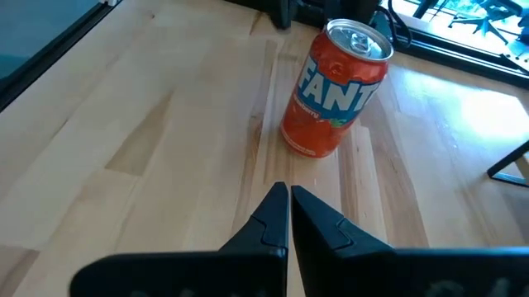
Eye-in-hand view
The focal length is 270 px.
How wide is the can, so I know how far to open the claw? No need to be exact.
About 63mm.
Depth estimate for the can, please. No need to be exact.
Depth: 207mm.
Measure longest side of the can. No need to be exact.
About 128mm.
